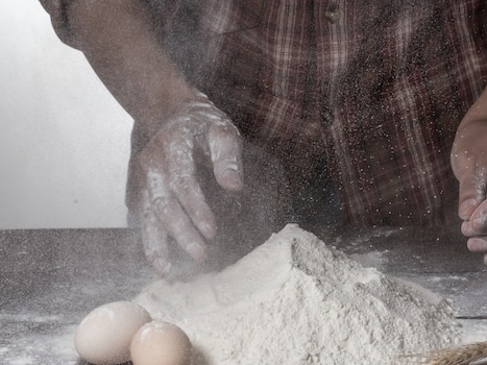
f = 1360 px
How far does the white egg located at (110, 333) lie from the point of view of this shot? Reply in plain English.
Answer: Looking through the camera, the white egg located at (110, 333) is about 39.1 inches away.
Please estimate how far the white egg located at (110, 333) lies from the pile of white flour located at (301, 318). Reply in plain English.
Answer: The straight-line distance between the white egg located at (110, 333) and the pile of white flour located at (301, 318) is 5.6 inches.
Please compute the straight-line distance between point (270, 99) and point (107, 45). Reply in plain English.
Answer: Measured point to point, point (270, 99) and point (107, 45) are 6.9 inches apart.
